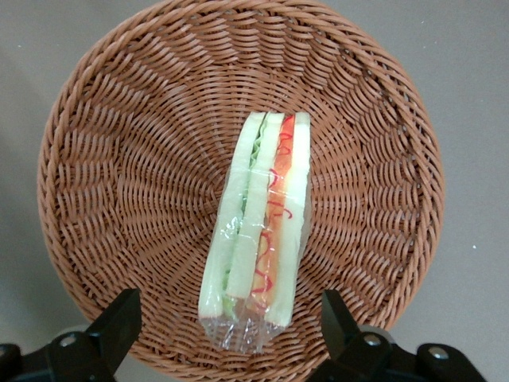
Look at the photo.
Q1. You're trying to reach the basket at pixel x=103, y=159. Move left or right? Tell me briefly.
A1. I'm going with left.

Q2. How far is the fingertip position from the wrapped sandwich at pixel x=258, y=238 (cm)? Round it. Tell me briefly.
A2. Looks like 3 cm.

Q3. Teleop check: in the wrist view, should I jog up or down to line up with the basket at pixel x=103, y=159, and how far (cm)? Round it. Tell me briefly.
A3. About 7 cm up.

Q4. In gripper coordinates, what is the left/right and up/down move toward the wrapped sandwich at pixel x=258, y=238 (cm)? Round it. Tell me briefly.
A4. Move 1 cm right and 3 cm up.

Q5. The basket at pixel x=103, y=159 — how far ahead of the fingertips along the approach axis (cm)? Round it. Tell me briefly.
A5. 11 cm or so.

